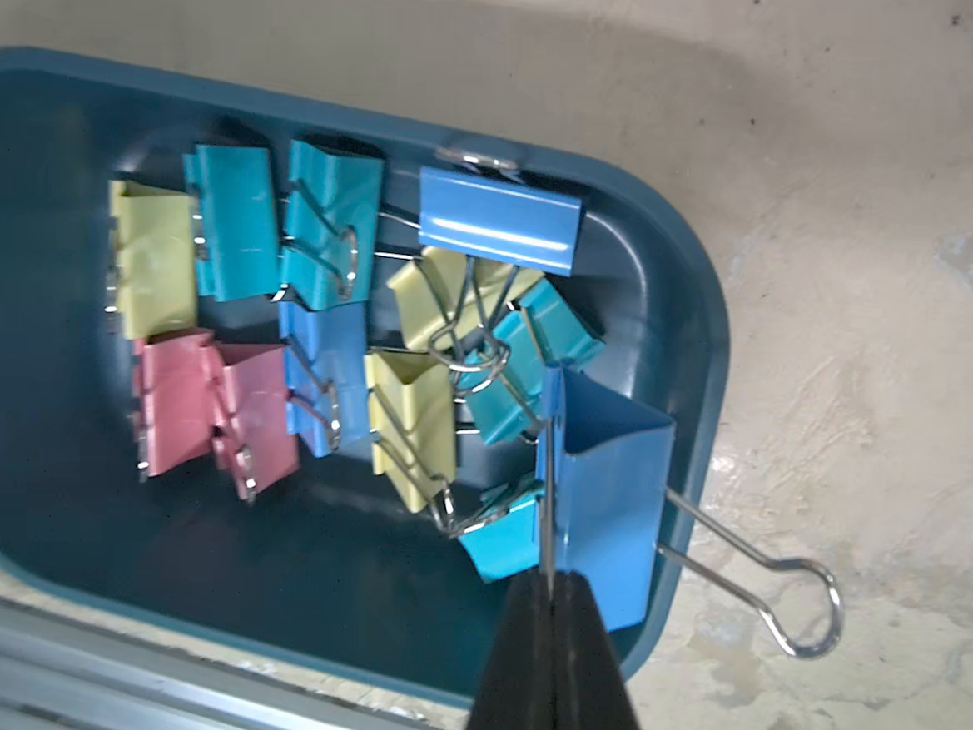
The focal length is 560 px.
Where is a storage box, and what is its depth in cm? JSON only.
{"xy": [3, 331], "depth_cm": 19.7}
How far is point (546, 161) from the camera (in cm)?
14.4
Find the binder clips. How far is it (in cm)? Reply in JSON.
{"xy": [323, 229], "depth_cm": 19.5}
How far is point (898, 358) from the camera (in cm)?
20.9
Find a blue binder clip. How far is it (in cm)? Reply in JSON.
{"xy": [613, 487], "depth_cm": 12.1}
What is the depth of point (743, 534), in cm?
22.9
